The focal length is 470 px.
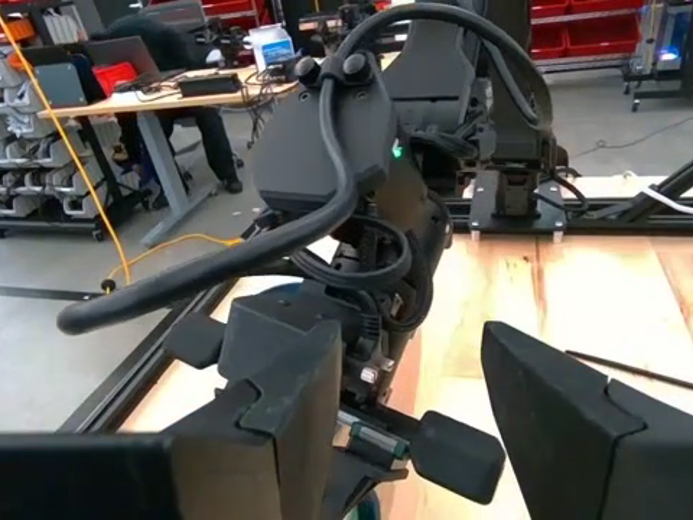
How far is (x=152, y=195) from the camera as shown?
10.322ft

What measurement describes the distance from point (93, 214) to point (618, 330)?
115.09 inches

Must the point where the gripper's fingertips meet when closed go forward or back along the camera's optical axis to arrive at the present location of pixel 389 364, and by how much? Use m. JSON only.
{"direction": "forward", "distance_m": 0.117}

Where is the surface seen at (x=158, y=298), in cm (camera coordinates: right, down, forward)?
(-5.0, 1.0, 12.7)

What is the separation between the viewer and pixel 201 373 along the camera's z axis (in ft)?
1.64

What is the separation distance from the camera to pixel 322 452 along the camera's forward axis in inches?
3.39

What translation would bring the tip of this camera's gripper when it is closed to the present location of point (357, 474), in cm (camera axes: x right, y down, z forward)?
(-1.1, 7.6, 9.9)

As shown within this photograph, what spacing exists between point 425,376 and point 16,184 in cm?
313.2

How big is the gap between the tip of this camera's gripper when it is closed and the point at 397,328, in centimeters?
12.1

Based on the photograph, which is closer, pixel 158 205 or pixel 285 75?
pixel 285 75

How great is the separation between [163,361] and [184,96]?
1.91 m

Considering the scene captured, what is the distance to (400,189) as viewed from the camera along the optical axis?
0.20 meters

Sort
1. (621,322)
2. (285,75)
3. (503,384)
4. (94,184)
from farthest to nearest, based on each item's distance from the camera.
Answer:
(94,184)
(285,75)
(621,322)
(503,384)

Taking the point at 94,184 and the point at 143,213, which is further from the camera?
the point at 143,213

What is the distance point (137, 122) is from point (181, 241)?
27.67 inches

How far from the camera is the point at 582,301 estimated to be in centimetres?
49.4

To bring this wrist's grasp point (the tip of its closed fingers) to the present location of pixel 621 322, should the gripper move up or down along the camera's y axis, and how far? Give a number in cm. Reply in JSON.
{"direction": "down", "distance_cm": 4.4}

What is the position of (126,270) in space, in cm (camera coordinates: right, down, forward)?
(-113.5, 5.7, 247.6)

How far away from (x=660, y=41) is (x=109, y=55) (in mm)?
3740

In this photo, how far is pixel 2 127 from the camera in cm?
261.3

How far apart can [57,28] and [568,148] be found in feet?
9.77

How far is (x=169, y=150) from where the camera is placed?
9.152ft

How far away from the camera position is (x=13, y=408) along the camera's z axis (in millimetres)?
1759

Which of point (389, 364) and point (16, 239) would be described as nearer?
point (389, 364)

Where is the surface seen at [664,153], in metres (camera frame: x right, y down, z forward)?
(1.892, -0.631, 2.658)

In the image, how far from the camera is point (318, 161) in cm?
17.8

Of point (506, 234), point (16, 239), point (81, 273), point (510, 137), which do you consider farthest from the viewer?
point (16, 239)
